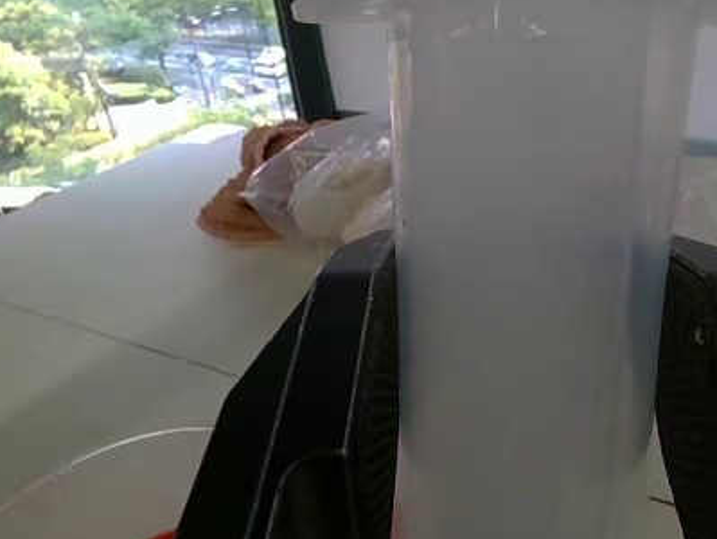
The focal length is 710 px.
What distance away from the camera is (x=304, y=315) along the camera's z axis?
0.245 ft

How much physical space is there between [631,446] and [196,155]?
0.776 m

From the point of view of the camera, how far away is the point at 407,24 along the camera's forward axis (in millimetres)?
77

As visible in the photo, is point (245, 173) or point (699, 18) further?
point (245, 173)

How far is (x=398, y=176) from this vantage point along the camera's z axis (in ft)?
0.279

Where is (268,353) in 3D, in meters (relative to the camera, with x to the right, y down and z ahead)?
(-0.009, 0.008, 0.070)

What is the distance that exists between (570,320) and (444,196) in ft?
0.065

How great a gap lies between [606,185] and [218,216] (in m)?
0.534

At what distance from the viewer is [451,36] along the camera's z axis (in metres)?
0.074

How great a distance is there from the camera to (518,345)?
0.081 metres

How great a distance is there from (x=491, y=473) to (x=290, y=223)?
421 millimetres

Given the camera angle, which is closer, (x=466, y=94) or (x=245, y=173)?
(x=466, y=94)

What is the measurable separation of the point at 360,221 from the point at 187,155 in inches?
16.89

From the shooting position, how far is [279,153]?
517 millimetres

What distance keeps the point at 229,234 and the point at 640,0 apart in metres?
0.532

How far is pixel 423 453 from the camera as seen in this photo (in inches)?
3.53

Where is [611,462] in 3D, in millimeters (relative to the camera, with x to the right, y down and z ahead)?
(30, 23, 85)

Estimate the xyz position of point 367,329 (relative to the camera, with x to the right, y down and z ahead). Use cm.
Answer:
(0.1, 0.6, 7.2)

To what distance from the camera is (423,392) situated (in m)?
0.087

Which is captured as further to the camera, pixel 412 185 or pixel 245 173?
pixel 245 173

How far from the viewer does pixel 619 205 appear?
0.249ft
